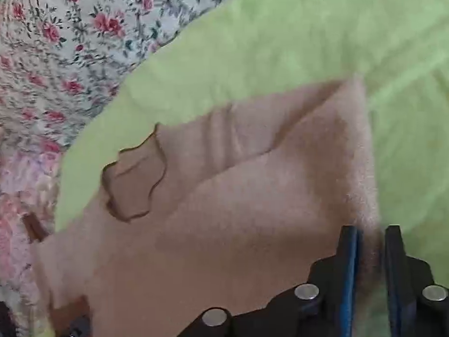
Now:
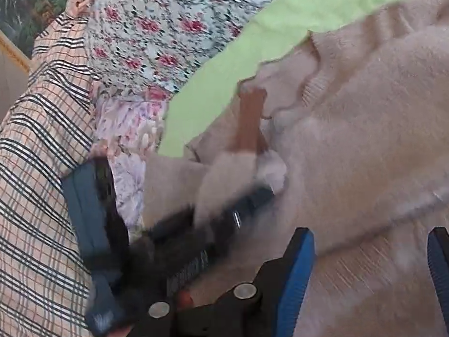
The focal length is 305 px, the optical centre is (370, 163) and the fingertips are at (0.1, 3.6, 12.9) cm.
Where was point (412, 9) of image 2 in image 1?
[247, 126]
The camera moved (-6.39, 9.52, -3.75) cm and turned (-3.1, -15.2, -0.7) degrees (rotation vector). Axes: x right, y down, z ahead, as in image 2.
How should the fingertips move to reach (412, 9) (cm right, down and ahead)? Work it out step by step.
Match in image 1: (247, 126)
Lens distortion: too large to triangulate
Estimated depth ≈ 23.5 cm
Right of the camera ≈ 3.6 cm
Down from the camera ≈ -13.1 cm
Offset = (right, down, depth) - fingertips = (3.6, -13.1, 23.5) - (0.1, 3.6, 12.9) = (3.5, -16.7, 10.6) cm
Would the fingertips close on that exact spot? no
